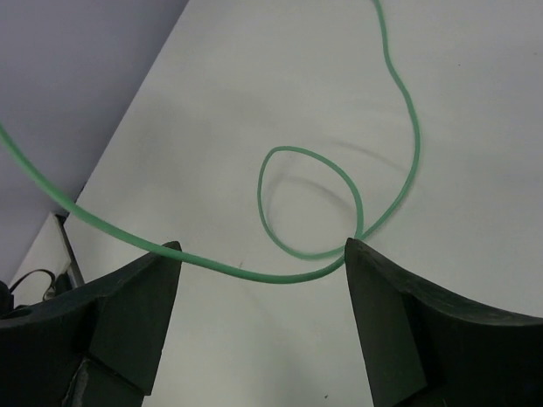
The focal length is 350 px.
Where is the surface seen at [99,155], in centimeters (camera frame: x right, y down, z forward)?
(-33.7, -9.5, 67.5)

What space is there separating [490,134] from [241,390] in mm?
247

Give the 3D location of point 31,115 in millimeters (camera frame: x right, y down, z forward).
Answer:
(-410, -150, 586)

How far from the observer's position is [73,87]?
0.601 m

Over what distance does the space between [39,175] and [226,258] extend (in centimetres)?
50.2

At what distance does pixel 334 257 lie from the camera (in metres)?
0.247

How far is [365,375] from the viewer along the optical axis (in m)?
0.207

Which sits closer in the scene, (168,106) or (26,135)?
(168,106)

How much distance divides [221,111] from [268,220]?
0.564ft

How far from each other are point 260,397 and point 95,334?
0.204 metres

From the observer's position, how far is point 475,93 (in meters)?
0.220

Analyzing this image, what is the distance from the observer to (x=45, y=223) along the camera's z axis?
0.661 metres

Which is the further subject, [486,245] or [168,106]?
[168,106]

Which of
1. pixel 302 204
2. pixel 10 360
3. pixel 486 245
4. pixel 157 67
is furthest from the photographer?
pixel 157 67

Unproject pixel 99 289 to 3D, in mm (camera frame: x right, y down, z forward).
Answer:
(-46, 23, 93)

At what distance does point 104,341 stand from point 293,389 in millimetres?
185

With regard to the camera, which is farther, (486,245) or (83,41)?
(83,41)

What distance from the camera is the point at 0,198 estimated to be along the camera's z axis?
2.022ft

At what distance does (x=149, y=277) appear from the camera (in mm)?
113

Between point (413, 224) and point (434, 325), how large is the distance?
16.2 cm

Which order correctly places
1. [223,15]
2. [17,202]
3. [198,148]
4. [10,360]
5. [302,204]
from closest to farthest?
[10,360], [302,204], [198,148], [223,15], [17,202]

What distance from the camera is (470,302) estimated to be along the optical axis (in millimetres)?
82

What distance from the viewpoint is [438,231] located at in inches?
8.14
